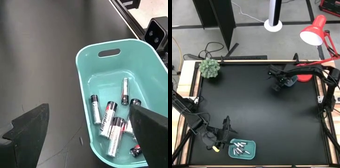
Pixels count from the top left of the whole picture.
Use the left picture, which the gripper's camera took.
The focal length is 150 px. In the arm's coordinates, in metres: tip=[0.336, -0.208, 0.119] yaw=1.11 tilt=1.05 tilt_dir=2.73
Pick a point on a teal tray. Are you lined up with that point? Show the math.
Teal tray: at (112, 44)
Spot straight below the gripper: (91, 155)
Gap right in the picture ≈ 0.039 m
Gap up in the picture ≈ 0.126 m
Picture right, in the arm's axes = (cos(yaw), sin(yaw)) = (cos(1.11), sin(1.11)) = (0.445, 0.896)
Picture up, in the arm's axes = (-sin(yaw), cos(yaw)) = (-0.896, 0.445)
Move = gap right * picture right + gap up * picture up = 0.039 * (0.445, 0.896) + 0.126 * (-0.896, 0.445) = (-0.096, 0.091) m
New position = tip + move = (0.336, -0.208) + (-0.096, 0.091) = (0.240, -0.117) m
Distance to move = sqrt((-0.096)^2 + 0.091^2) = 0.132 m
Lined up (within 0.02 m)? 0.132 >= 0.02, so no
